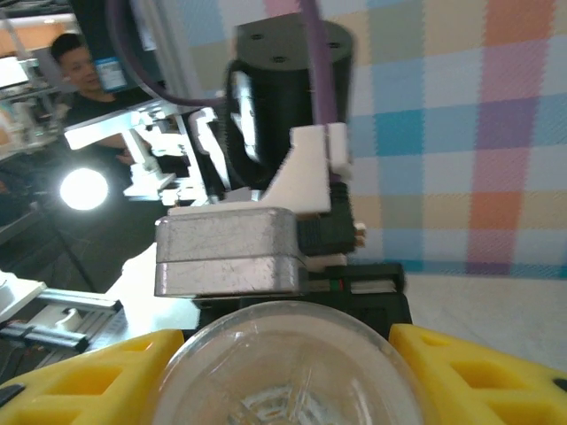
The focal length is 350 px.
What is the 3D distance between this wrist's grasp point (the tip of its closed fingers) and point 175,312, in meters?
0.75

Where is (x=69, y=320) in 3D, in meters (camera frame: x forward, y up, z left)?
(0.810, -0.250, 0.493)

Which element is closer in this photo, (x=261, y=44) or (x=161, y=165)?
(x=261, y=44)

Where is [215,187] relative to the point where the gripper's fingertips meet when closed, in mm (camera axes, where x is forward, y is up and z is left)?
(377, 71, 87)

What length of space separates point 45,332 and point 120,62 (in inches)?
25.00

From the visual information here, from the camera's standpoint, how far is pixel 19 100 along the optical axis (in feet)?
9.57

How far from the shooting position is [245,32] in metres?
0.17

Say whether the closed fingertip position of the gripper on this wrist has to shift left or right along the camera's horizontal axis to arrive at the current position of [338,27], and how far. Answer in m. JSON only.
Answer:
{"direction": "right", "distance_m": 0.027}

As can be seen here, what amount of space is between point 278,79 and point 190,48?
627 mm

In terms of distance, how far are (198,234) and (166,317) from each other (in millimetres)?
753

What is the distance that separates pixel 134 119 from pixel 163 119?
8.2 centimetres

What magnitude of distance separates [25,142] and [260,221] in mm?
3630

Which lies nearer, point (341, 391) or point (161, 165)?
point (341, 391)

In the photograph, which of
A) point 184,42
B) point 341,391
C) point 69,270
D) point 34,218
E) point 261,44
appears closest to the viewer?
point 341,391

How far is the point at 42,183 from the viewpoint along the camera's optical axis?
3.00 m

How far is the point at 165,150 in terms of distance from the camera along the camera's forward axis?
51.35 inches

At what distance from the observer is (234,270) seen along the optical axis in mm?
91

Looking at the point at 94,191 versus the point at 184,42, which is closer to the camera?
the point at 184,42

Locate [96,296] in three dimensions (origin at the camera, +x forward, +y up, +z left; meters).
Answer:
(0.859, -0.205, 0.455)

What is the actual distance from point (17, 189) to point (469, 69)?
3.62 metres

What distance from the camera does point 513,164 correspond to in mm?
622

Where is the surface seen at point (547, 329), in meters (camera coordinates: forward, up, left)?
(0.570, -0.192, -0.444)

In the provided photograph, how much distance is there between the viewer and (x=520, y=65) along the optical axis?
0.54m

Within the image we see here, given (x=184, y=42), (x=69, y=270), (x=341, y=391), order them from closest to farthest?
(x=341, y=391) < (x=184, y=42) < (x=69, y=270)

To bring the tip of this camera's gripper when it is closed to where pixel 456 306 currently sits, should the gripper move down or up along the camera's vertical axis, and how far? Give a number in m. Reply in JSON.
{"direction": "down", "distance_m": 0.139}

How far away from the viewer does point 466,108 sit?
59.6cm

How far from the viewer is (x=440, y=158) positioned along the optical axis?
655 mm
